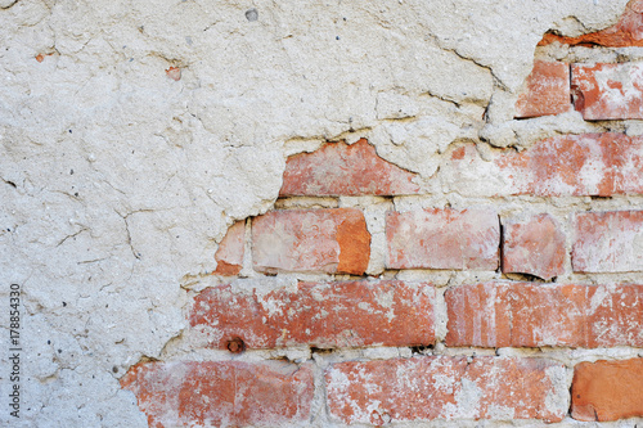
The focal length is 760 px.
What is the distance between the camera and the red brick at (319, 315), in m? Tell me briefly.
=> Estimated at 0.77 m.
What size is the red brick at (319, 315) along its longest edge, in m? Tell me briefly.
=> It's 0.25 m long.
